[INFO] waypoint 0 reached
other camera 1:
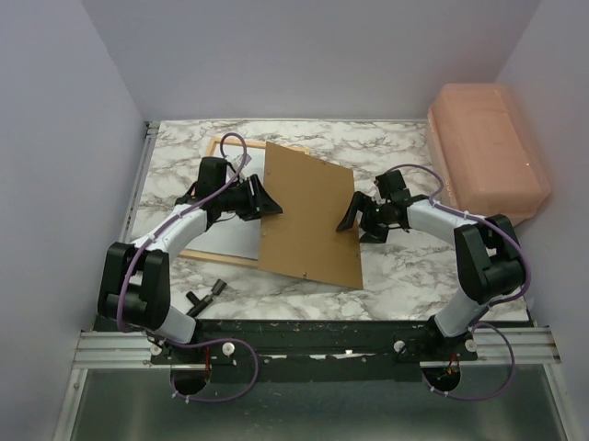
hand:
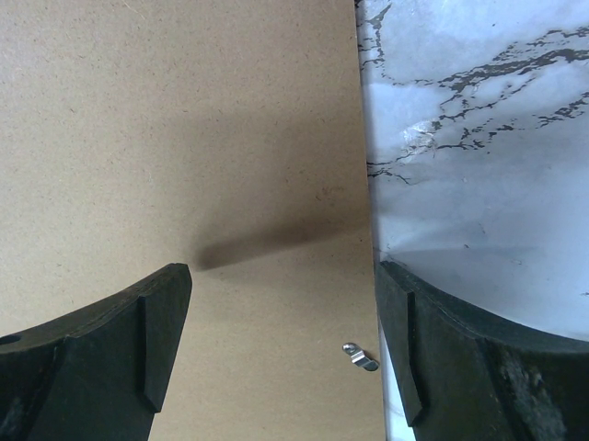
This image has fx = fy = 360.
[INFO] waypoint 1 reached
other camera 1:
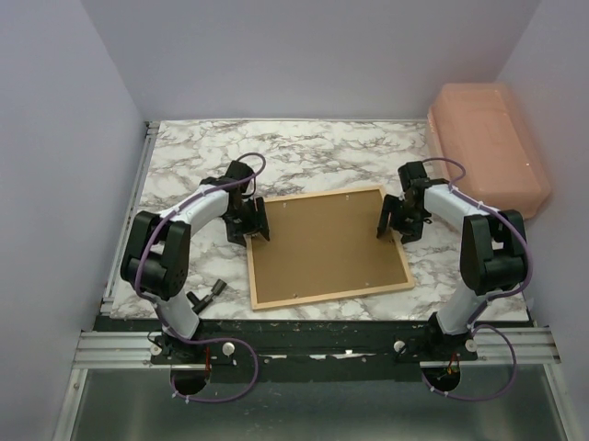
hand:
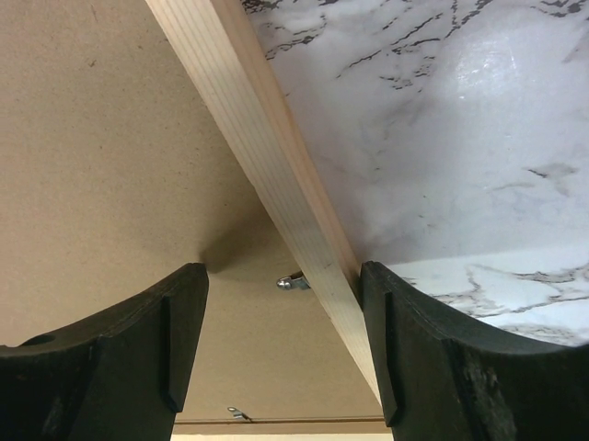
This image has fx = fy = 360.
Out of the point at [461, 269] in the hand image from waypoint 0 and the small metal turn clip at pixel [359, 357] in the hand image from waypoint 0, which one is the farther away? small metal turn clip at pixel [359, 357] in the hand image from waypoint 0
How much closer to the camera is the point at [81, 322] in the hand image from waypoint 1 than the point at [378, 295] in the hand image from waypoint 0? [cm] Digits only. 6
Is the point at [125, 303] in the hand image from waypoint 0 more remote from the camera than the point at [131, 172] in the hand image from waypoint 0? No.
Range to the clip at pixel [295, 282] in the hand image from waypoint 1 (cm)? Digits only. 16
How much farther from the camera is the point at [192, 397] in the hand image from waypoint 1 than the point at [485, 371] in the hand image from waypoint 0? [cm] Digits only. 19
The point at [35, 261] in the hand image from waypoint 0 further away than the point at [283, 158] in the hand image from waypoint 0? Yes.
